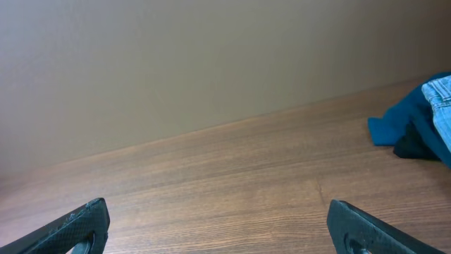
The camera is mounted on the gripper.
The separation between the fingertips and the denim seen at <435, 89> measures 16.6 inches.
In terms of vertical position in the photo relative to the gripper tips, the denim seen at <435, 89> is further up.
